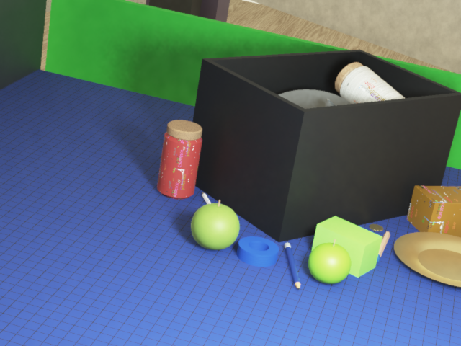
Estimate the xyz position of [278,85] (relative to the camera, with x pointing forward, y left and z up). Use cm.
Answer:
(178.6, -8.6, 15.8)

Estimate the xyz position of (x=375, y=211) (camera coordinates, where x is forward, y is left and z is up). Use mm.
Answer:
(1693, -248, -66)

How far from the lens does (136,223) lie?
1549 mm

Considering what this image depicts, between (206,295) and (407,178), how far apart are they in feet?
1.658

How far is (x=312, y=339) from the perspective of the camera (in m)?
1.310

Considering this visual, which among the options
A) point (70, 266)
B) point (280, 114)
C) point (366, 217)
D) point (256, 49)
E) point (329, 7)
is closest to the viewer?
point (70, 266)

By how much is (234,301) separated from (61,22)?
1.074 metres

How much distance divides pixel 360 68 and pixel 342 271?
0.437 meters

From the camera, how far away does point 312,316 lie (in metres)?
1.369

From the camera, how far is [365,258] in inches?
58.91

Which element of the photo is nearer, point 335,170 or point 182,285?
point 182,285

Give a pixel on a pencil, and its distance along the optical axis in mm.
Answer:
[383,244], 1600 mm

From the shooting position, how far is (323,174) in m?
1.570

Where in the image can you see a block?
(351, 241)

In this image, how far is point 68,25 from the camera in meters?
2.229

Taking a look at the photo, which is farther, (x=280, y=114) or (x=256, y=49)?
(x=256, y=49)

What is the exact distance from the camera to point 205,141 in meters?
1.685

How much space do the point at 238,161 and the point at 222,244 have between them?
192mm

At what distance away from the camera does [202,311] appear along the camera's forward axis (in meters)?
1.333
